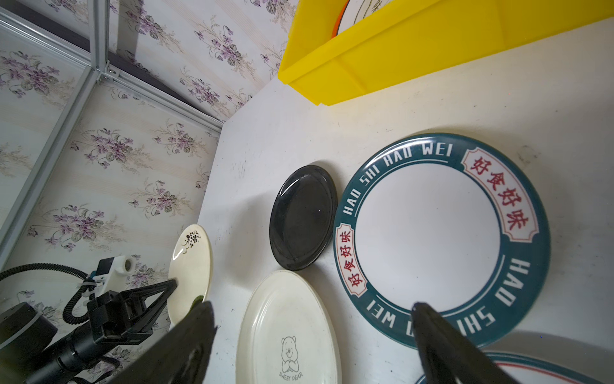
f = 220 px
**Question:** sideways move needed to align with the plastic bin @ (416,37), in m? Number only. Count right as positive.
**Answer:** 0.104

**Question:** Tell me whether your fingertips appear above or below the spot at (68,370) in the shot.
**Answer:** Above.

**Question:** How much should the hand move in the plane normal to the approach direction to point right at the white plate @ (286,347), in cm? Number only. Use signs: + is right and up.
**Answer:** -3.0, -21.5

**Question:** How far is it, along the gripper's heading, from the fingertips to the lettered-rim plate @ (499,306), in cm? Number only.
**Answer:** 3.4

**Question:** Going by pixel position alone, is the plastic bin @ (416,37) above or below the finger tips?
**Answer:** Above.

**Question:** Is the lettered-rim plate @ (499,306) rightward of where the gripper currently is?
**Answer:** Yes.

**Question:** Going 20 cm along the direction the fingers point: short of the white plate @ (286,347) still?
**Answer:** No.

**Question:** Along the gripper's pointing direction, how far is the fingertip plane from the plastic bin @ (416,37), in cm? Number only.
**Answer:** 18.3

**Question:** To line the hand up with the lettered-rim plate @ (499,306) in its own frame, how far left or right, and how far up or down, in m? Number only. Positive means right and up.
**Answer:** 0.130, -0.044

